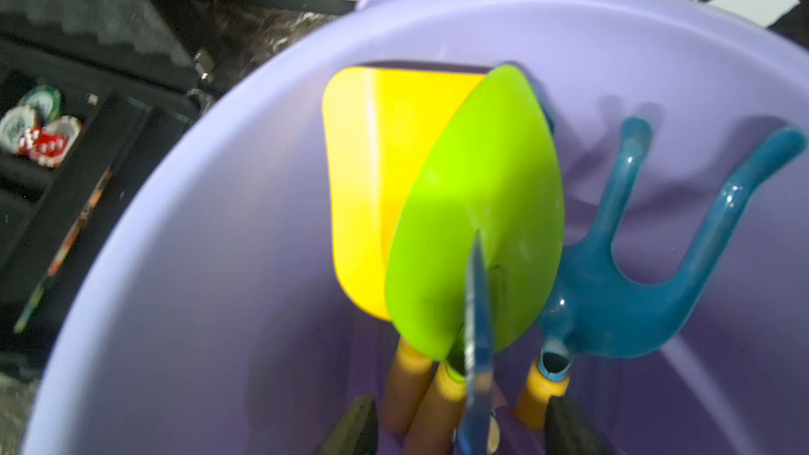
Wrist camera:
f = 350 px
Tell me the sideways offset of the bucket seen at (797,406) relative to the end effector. 10.7 cm to the right
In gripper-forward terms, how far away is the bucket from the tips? 1.2 cm
